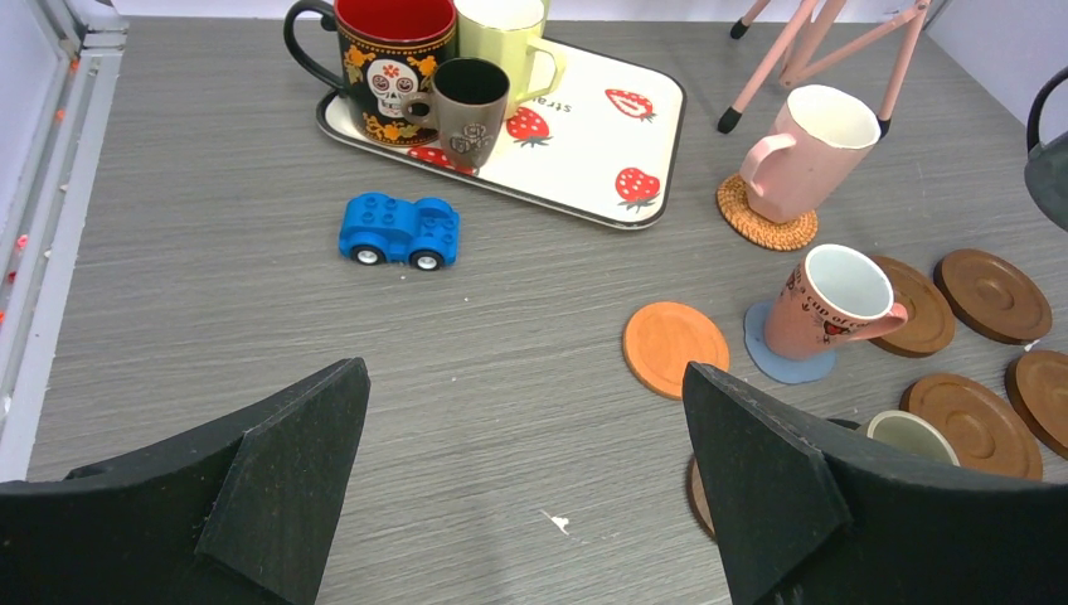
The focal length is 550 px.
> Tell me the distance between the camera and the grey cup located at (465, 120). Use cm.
46.5 cm
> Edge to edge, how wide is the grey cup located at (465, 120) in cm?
7.5 cm
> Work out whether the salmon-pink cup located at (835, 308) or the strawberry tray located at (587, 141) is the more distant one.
the strawberry tray
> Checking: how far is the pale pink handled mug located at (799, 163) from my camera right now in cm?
47.2 cm
